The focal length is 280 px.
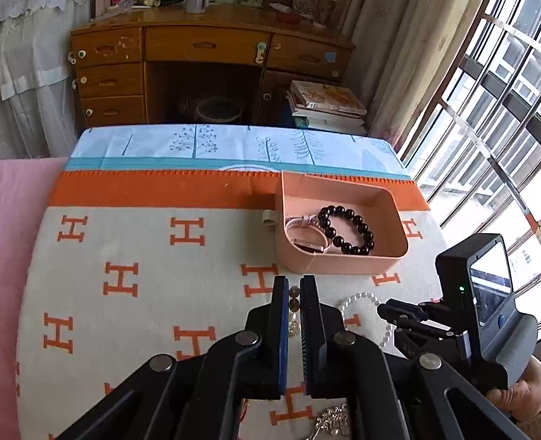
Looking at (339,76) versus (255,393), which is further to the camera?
(339,76)

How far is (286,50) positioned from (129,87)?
26.63 inches

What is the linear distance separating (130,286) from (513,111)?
3.226 ft

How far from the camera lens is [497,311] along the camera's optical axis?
148 mm

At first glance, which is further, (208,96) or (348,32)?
(208,96)

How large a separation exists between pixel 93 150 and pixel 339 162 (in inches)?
18.09

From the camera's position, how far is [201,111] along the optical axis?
126.5 centimetres

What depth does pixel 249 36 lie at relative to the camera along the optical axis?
86.8 cm

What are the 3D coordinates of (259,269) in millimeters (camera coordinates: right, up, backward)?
(-14, -61, -337)

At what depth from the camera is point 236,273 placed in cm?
32.8

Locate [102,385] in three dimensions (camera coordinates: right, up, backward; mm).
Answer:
(-183, -176, -212)

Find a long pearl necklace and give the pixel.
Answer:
[367, 296]

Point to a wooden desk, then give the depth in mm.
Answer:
(210,60), 935 mm

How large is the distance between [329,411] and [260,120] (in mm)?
1166

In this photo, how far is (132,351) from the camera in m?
0.246

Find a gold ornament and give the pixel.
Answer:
(332,433)

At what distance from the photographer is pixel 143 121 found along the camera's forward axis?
1.115m

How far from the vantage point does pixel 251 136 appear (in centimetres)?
49.9

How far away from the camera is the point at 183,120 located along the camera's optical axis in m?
1.274

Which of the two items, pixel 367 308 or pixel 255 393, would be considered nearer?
pixel 255 393
